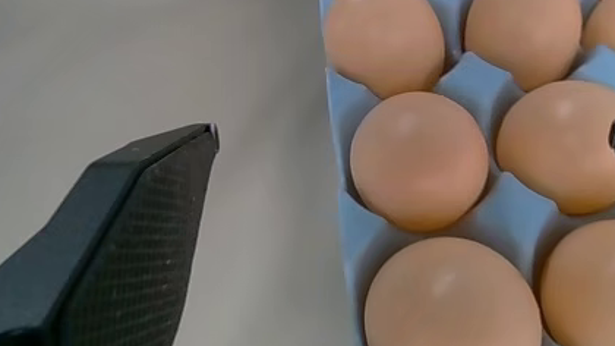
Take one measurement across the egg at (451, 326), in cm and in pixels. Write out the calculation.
True span ~ 4.0 cm
Edges: (365, 326), (541, 326)
Span in pixels = 541 - 365 = 176 px
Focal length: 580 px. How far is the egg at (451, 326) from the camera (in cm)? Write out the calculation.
Distance from the camera = focal length * true span / span in pixels = 580 * 4.0 / 176 = 13.2 cm
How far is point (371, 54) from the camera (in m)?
0.18
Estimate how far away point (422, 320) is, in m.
0.13
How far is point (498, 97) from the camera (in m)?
0.18
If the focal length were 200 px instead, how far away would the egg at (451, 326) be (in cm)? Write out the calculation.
Distance from the camera = focal length * true span / span in pixels = 200 * 4.0 / 176 = 4.5 cm
